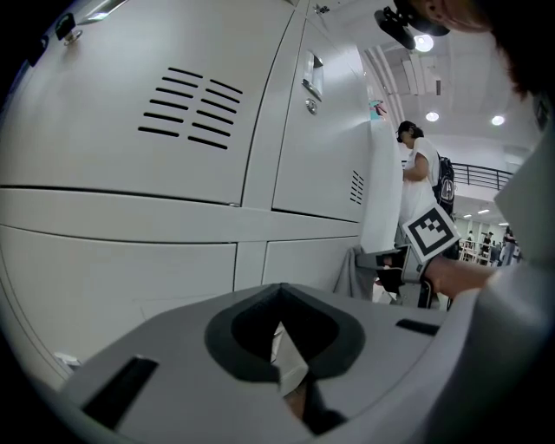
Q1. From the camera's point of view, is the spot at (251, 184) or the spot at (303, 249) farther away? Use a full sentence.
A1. Of the spot at (303, 249) and the spot at (251, 184), the more distant from the viewpoint is the spot at (303, 249).

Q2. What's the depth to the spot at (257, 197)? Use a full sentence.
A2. Relative to the camera, the spot at (257, 197) sits at a depth of 4.4 inches.

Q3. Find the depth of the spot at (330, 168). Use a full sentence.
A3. From the lens, the spot at (330, 168) is about 6.9 inches away.

